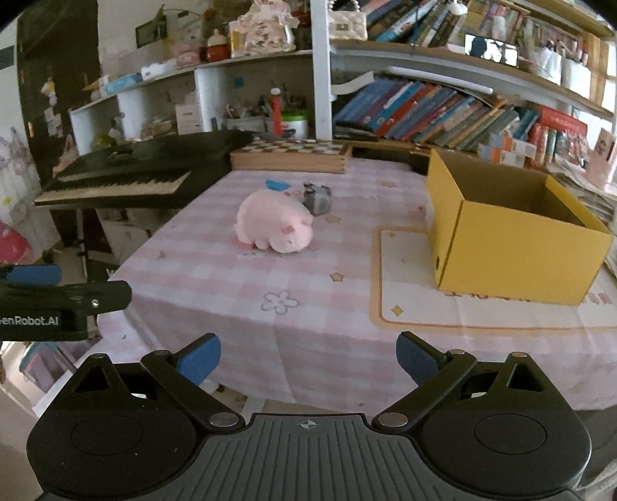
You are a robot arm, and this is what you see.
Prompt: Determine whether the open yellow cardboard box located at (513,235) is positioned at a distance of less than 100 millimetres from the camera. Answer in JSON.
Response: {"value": false}

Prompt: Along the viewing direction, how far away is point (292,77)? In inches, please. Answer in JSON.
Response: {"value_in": 33.8}

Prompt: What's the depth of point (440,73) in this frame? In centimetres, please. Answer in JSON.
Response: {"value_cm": 65.8}

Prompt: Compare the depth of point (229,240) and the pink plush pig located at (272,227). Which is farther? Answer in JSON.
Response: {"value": "point (229,240)"}

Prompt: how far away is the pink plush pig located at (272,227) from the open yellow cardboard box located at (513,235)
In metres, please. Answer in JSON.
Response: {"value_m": 0.283}

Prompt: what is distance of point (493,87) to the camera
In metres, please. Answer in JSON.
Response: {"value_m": 0.634}

